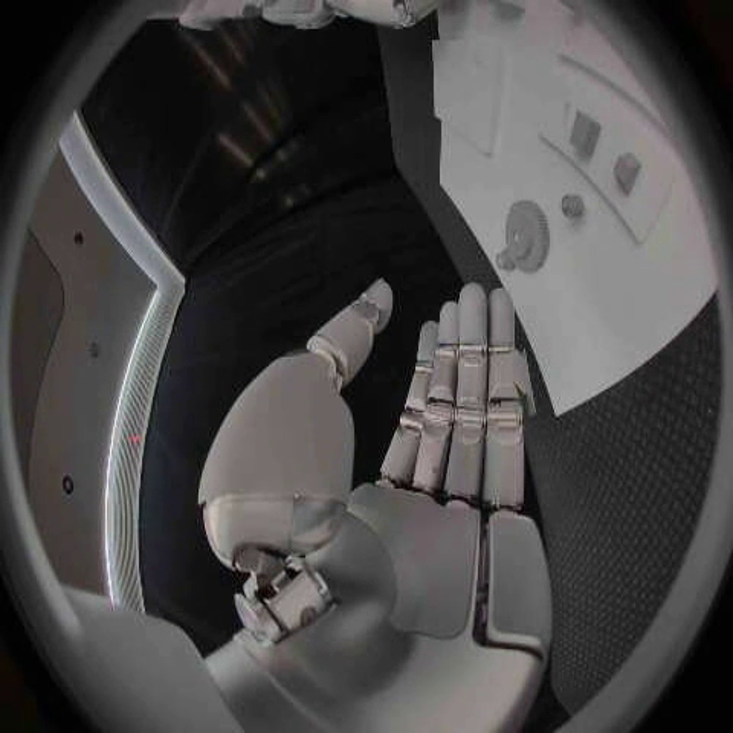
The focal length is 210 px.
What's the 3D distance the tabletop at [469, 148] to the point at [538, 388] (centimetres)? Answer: About 27 cm.
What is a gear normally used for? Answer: A gear is used to pass turning motion from one part of a machine to another.
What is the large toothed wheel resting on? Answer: It is resting on a white surface.
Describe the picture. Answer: A fisheye view shows a pale robotic hand with its fingers extended beside a white surface holding a gear and a few small parts, with dark material behind the hand.
